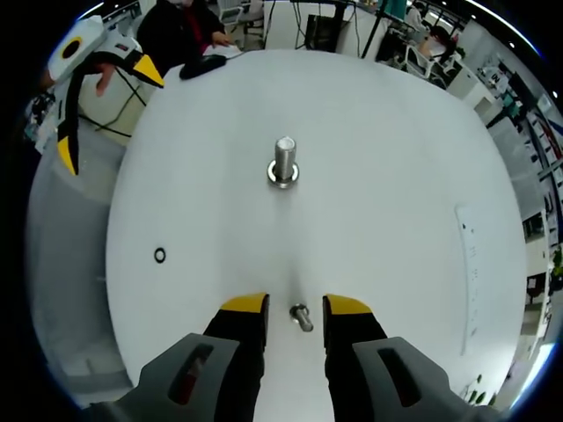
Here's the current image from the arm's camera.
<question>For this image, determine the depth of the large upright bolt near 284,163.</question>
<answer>Around 0.171 m.</answer>
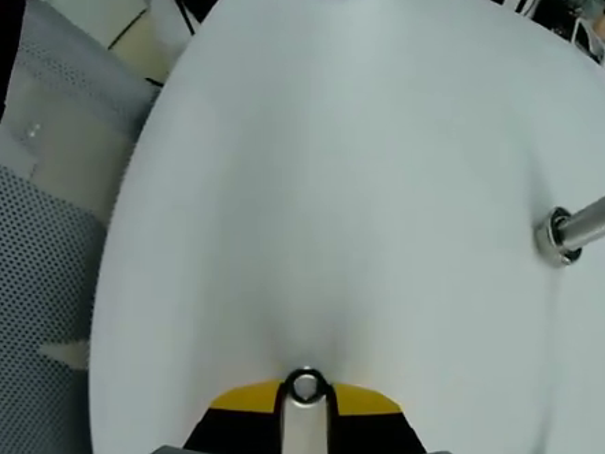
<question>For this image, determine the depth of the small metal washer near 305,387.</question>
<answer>Around 0.113 m.</answer>
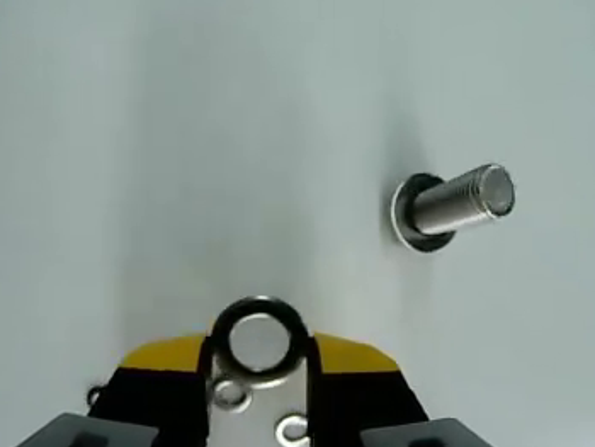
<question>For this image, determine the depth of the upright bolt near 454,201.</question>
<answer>Around 0.119 m.</answer>
